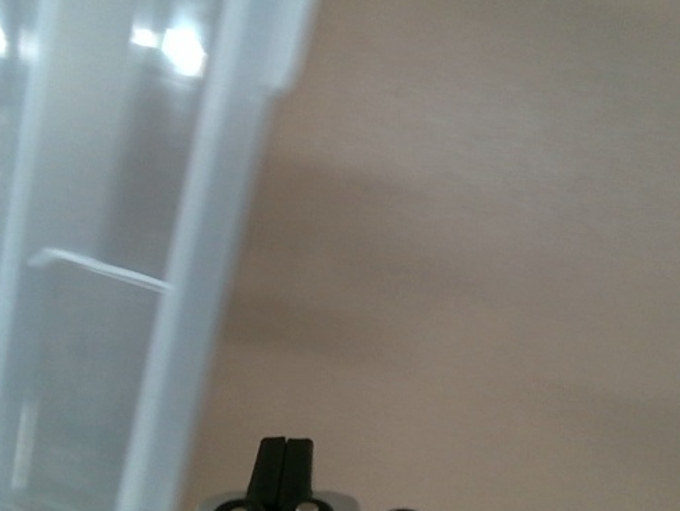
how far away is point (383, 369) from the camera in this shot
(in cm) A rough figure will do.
32 cm.
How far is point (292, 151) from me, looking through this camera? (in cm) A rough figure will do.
30 cm.
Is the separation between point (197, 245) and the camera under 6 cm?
No.
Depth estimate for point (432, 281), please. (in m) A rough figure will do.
0.31 m.
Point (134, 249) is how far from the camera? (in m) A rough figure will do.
0.31 m.
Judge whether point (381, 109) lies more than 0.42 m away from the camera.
No.
